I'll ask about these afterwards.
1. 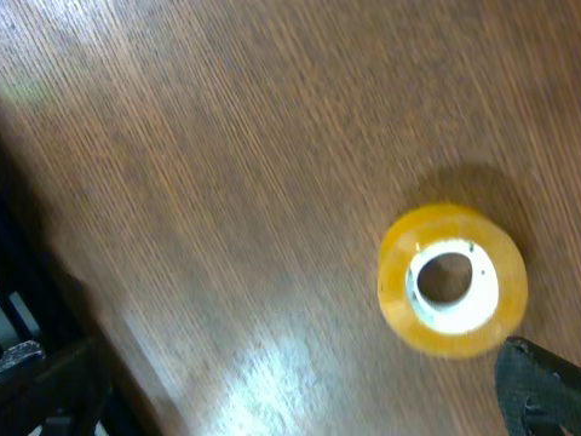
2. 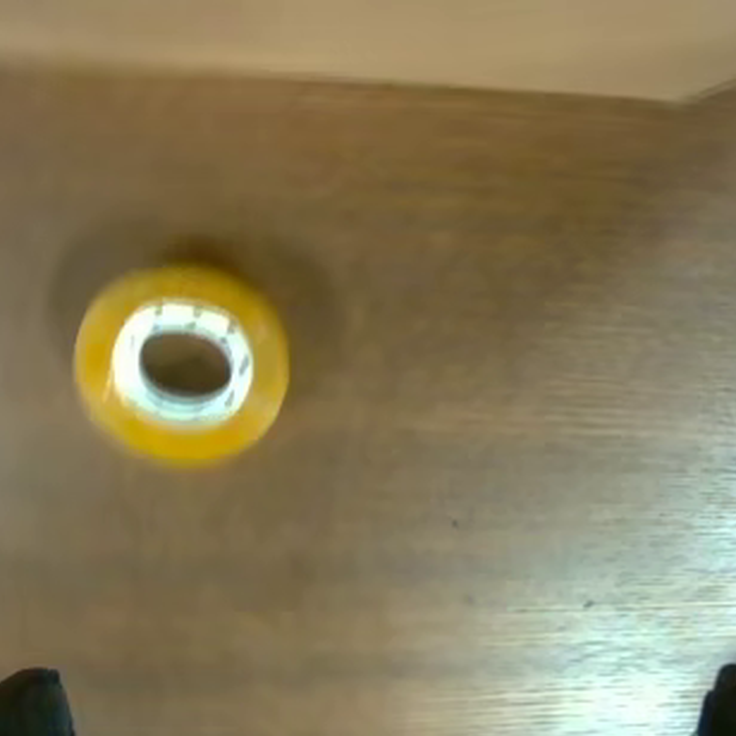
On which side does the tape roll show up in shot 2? left
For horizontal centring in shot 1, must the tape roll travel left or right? left
